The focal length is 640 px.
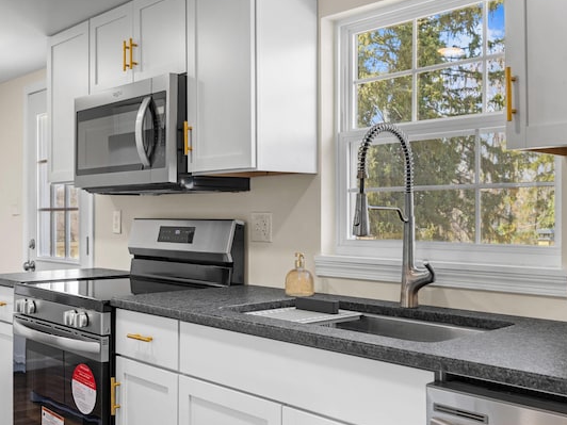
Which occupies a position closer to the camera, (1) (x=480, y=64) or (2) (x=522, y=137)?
(2) (x=522, y=137)

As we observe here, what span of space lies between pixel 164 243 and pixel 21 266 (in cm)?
203

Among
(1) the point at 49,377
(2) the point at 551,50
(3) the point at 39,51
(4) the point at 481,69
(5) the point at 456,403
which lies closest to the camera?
(5) the point at 456,403

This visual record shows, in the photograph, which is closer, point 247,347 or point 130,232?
point 247,347

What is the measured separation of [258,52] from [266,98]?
164 mm

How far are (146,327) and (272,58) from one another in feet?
3.45

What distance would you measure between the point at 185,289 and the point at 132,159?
0.60m

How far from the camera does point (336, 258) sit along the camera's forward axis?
237 centimetres

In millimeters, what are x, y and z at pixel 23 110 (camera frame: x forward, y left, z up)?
(4480, 1846, 728)

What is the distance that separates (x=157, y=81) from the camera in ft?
8.43

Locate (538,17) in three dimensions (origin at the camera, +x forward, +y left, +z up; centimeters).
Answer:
(157, -62, 47)

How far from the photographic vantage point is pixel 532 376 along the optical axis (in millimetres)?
1202

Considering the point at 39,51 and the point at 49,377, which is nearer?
the point at 49,377

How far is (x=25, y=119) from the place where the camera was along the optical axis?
4469 mm

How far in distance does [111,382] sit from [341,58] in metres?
1.49

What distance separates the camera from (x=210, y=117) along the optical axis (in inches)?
95.6

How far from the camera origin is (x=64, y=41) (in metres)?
3.30

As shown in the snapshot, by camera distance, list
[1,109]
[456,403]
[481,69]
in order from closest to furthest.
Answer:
[456,403] → [481,69] → [1,109]

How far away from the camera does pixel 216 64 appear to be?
7.89 ft

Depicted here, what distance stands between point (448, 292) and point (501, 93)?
0.66 metres

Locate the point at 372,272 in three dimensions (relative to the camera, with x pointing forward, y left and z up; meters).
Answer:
(2.26, -0.31, -0.21)

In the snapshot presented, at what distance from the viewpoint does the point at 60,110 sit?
332 centimetres

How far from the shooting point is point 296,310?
2.19 meters
